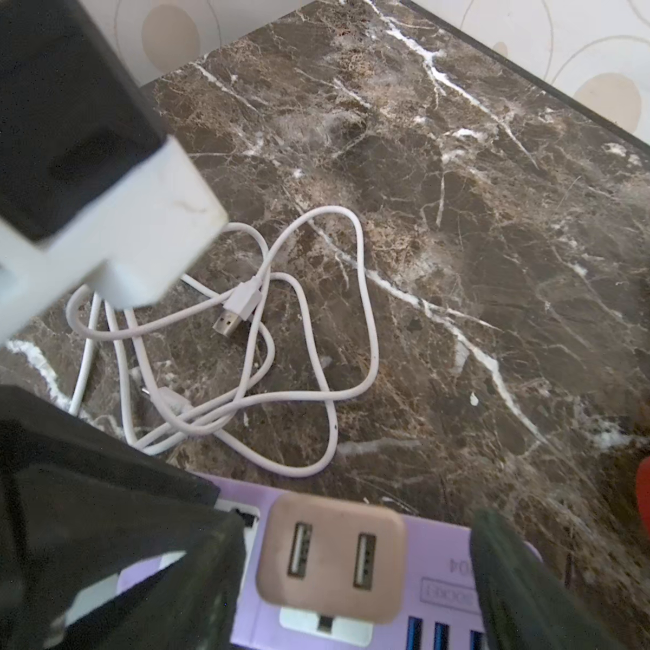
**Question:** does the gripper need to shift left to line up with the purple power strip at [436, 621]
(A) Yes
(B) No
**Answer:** B

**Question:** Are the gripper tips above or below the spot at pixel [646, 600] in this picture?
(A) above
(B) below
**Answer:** A

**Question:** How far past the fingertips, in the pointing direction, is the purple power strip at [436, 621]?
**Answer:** 10 mm

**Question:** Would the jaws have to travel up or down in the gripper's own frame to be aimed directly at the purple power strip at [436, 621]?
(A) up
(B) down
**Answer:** B

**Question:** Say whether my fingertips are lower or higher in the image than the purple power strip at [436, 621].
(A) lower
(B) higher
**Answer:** B

